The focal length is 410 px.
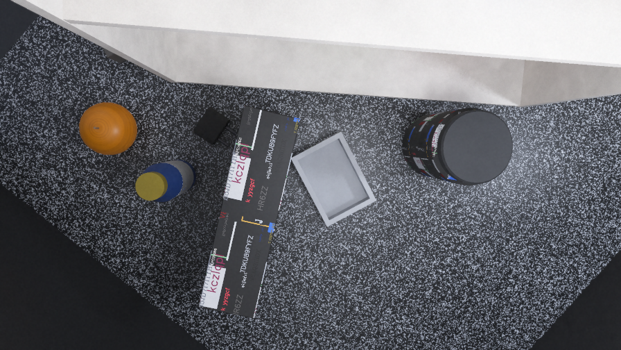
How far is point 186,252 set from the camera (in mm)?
572

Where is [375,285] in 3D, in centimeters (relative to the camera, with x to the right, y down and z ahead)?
(9.4, 15.9, 59.4)

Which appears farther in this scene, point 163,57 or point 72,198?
point 72,198

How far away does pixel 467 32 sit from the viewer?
28.1 cm

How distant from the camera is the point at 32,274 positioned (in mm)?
451

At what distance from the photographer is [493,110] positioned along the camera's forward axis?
58.4 centimetres

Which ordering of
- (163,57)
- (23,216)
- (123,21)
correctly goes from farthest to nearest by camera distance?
1. (23,216)
2. (163,57)
3. (123,21)

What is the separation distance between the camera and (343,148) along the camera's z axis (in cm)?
56.5

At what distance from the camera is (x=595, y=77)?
43.8cm

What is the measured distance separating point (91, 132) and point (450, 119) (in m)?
0.416

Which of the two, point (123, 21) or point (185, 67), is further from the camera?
point (185, 67)

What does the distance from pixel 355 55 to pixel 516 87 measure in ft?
0.754

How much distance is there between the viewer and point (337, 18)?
27.4 centimetres

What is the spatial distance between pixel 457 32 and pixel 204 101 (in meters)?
0.367

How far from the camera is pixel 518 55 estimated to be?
284 mm

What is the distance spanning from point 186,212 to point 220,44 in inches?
9.05

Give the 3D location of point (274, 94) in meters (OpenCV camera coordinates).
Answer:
(-0.050, -0.110, 0.561)
